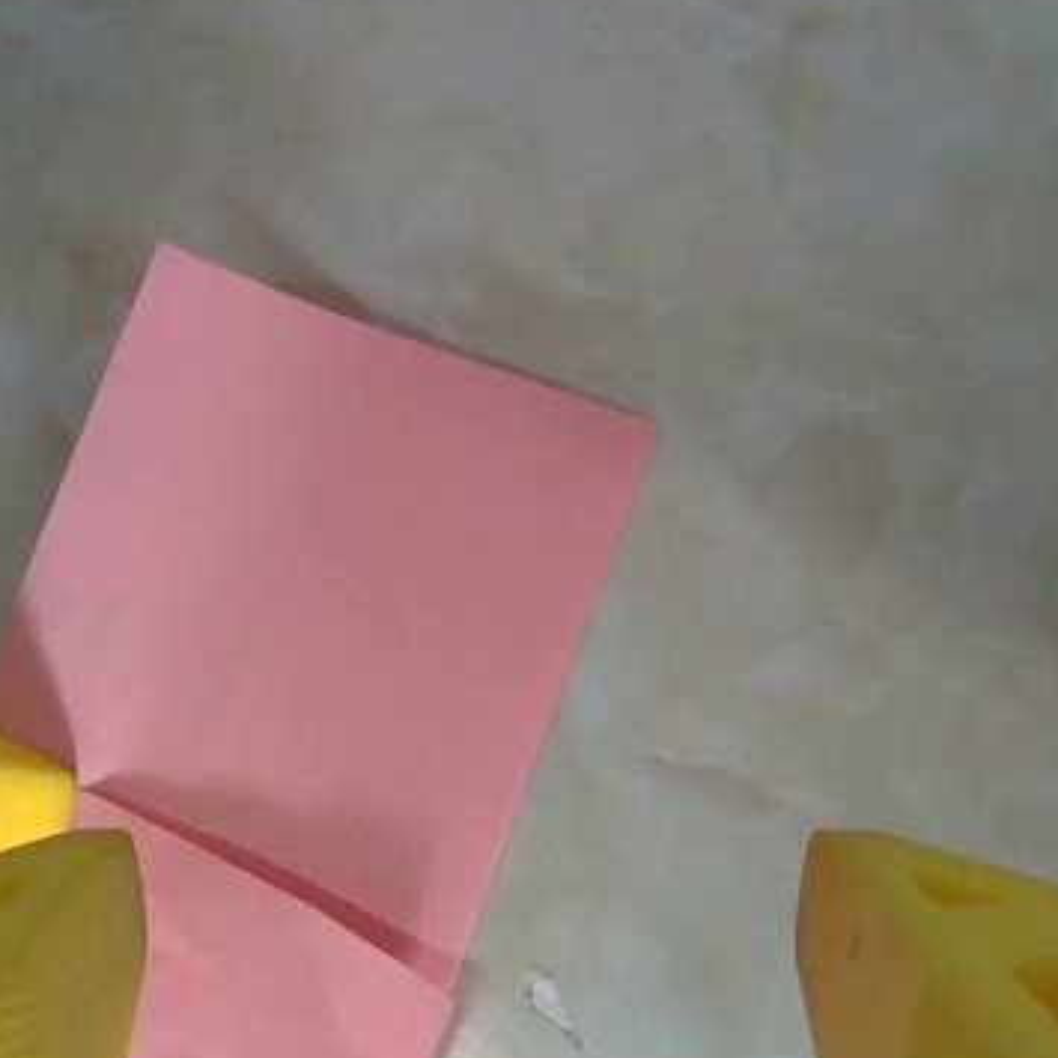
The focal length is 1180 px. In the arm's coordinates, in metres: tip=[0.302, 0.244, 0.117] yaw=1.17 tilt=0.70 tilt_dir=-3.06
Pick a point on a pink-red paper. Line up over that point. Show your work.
Pink-red paper: at (317, 576)
Where the gripper would land: (707, 760)
Offset right in the image ≈ -0.070 m
Offset up in the image ≈ 0.031 m
Image right, in the arm's axes = (cos(yaw), sin(yaw)) = (cos(1.17), sin(1.17)) = (0.390, 0.921)
Image up, in the arm's axes = (-sin(yaw), cos(yaw)) = (-0.921, 0.390)
Move = offset right * image right + offset up * image up = -0.070 * (0.390, 0.921) + 0.031 * (-0.921, 0.390) = (-0.056, -0.052) m
New position = tip + move = (0.302, 0.244) + (-0.056, -0.052) = (0.246, 0.192) m
Distance to move = sqrt((-0.056)^2 + (-0.052)^2) = 0.076 m
Lined up already (within 0.02 m)? 0.076 >= 0.02, so no
